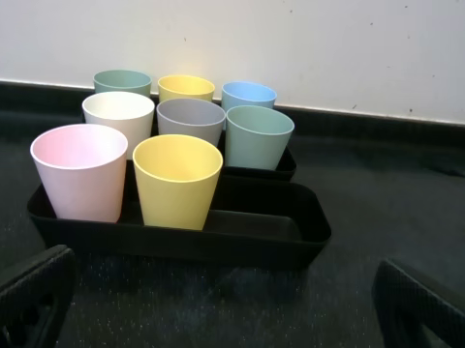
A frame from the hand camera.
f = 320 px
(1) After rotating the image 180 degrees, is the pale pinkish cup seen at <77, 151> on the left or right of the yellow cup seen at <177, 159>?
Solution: right
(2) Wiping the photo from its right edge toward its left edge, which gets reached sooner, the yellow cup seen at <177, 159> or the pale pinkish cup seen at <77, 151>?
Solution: the yellow cup
